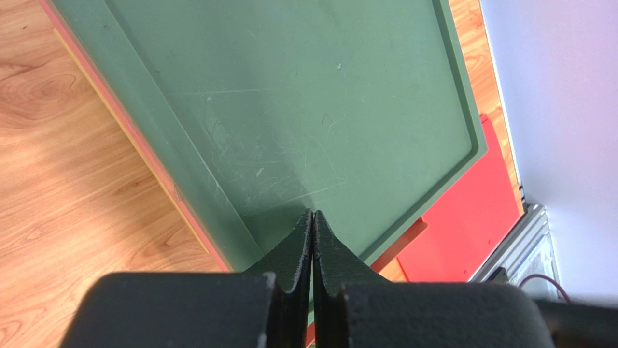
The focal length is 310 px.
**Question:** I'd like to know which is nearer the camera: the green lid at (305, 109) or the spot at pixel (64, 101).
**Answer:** the green lid at (305, 109)

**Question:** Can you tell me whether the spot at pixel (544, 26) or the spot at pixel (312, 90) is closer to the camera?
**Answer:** the spot at pixel (312, 90)

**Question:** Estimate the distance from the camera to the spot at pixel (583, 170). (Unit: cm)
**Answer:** approx. 60.0 centimetres

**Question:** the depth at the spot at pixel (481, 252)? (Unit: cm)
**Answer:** approx. 60.1 centimetres

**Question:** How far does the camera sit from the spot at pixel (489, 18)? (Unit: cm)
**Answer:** approx. 55.8 centimetres

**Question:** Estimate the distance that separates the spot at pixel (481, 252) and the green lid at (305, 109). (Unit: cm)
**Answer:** approx. 58.2 centimetres

